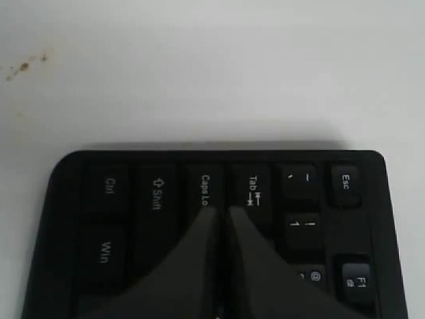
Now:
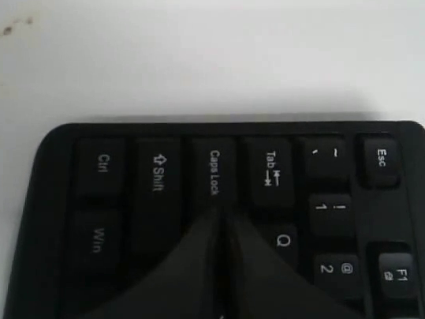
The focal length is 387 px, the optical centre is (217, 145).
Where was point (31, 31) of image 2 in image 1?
[45, 68]
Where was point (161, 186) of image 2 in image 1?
[159, 206]
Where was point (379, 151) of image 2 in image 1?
[344, 176]
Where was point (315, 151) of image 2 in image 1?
[290, 176]
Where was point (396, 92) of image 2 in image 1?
[361, 124]
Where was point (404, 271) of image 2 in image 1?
[363, 279]
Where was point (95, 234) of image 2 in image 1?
[102, 247]
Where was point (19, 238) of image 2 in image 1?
[35, 250]
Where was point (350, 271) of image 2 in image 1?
[318, 278]
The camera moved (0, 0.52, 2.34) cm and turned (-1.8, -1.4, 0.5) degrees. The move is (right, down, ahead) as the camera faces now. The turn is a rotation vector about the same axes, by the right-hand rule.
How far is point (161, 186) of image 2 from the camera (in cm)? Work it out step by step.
In image 1: (159, 206)
Lens distortion: small
Without the rotation = (159, 206) rotated by (1.8, 1.4, -0.5) degrees = (169, 194)
Parallax in x = 169 - 161 = 8 px, too small to triangulate
Estimated depth ≈ 12.8 cm
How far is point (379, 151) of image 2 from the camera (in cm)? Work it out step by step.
In image 1: (344, 176)
Lens distortion: small
Without the rotation = (344, 176) rotated by (1.8, 1.4, -0.5) degrees = (355, 163)
Parallax in x = 355 - 379 = -24 px
Pixels from centre = 355 - 217 = 138 px
Depth = (focal length * move right - pixels from centre * move ahead) / parallax = (387 * 0 - 138 * 2.34) / (-24) = (0 - 322.92) / (-24) = -322.92 / (-24) = 13.5 cm
